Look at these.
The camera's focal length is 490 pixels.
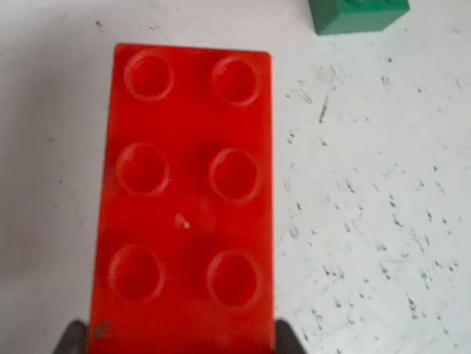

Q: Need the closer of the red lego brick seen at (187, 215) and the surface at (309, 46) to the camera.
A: red lego brick seen at (187, 215)
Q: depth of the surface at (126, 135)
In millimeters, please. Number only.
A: 89
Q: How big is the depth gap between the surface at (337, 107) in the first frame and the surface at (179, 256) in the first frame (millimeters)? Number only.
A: 109
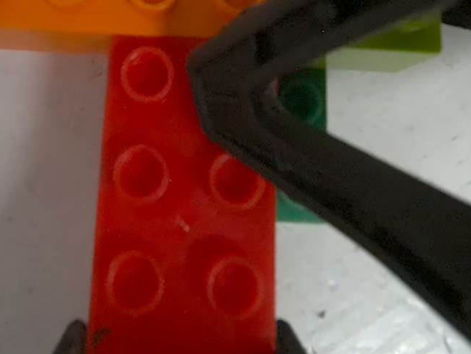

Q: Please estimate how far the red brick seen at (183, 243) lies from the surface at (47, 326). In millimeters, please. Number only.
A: 53
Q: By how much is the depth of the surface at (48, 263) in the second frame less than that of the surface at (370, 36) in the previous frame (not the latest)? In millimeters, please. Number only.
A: 87
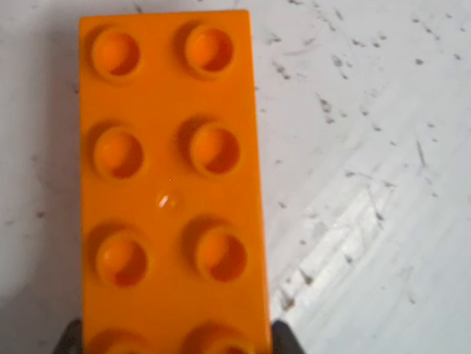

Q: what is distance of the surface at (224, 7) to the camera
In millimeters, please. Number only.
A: 116
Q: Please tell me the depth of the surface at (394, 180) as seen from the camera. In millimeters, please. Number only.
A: 130
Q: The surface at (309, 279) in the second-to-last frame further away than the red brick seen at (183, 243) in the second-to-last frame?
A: yes
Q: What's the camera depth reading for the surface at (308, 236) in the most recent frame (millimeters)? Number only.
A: 123
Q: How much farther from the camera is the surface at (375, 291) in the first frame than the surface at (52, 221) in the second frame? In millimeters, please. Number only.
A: 70
